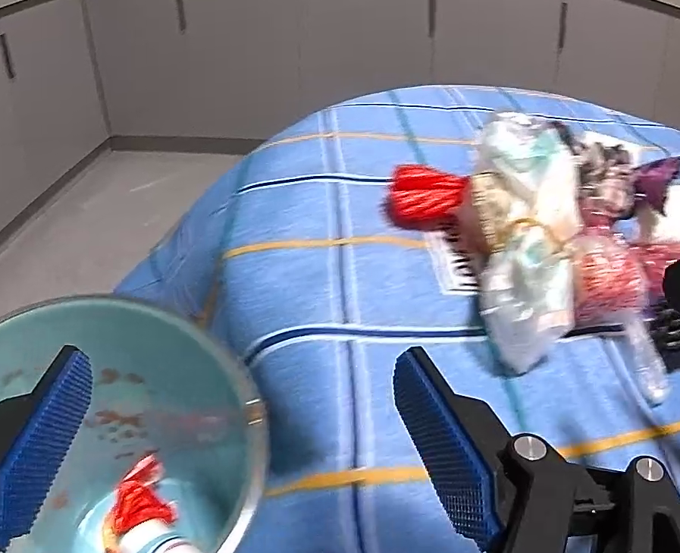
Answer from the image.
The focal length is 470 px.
Q1. closer one? the red crinkled wrapper located at (140,501) / pixel (30,332)
A1. Pixel (30,332).

Q2. In this picture, how far from the camera is the teal bowl located at (89,462)?
A2. Approx. 34 centimeters.

Q3. Which one is more distant from the lens: pixel (172,221) or pixel (1,313)?
A3. Pixel (172,221).

Q4. Which object, pixel (594,10) or the blue checked cloth located at (317,492), has more distance to the camera?
A4. Pixel (594,10).

Q5. Work out how far pixel (507,304) is from the camera's viewpoint.
A5. Approx. 22 centimeters.

Q6. So which is further, pixel (496,483) or pixel (142,498)?
A6. Pixel (142,498).

